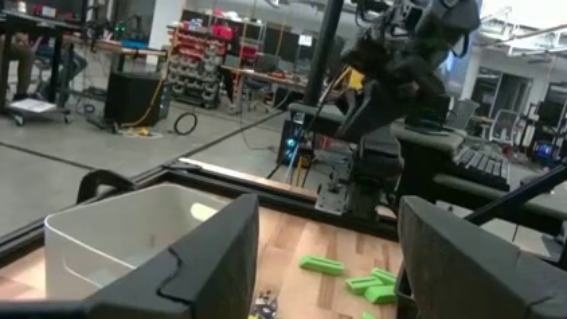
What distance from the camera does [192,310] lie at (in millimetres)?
60

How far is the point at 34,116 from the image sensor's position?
12.395ft

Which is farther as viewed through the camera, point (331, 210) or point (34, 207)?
point (34, 207)

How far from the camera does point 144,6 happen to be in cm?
497.8

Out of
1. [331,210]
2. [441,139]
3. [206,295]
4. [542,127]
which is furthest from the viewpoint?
[542,127]

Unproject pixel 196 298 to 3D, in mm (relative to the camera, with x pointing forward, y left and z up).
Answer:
(62, 12, -19)

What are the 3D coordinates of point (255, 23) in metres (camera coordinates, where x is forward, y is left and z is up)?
(4.752, 0.305, 1.508)

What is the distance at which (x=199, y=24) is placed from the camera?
4.799 meters

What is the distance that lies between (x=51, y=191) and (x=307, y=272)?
243.5cm

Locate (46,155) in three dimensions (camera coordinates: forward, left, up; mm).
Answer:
(3062, 1666, 30)

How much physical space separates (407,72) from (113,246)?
0.391 m

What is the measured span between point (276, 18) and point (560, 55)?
3009 mm

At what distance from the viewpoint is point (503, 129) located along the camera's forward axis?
4.408m

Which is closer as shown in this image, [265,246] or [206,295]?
[206,295]

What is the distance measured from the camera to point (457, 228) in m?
0.085

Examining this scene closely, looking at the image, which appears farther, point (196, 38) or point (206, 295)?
point (196, 38)

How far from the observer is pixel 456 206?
1106 mm

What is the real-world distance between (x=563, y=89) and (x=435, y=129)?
12.347 feet

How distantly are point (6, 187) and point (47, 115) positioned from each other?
157.2 centimetres

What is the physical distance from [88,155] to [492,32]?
4.041m

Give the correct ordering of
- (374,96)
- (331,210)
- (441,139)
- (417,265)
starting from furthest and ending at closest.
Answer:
(441,139)
(331,210)
(374,96)
(417,265)

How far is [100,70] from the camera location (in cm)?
475.3

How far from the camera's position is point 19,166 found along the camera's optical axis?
2813 mm
